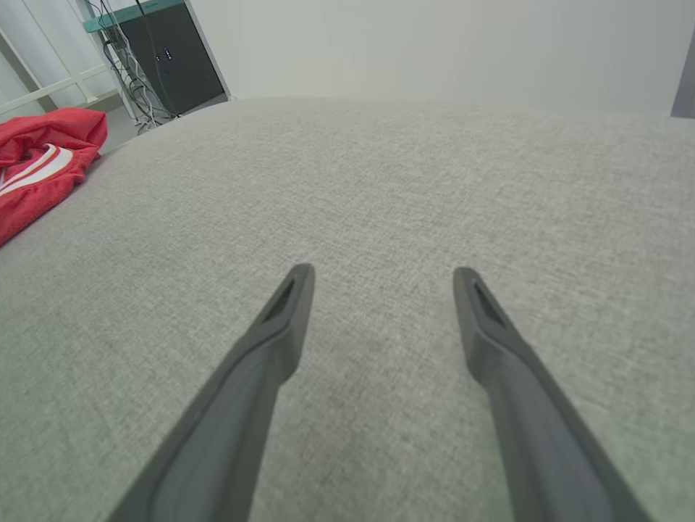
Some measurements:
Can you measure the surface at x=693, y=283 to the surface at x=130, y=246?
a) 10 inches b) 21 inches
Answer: a
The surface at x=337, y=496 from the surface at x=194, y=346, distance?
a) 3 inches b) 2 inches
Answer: a
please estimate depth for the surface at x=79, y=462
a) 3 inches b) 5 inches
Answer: b
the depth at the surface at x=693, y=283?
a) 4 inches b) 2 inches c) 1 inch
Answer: a
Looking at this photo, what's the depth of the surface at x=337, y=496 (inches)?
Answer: 3 inches.
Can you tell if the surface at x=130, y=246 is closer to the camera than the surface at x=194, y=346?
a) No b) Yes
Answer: a
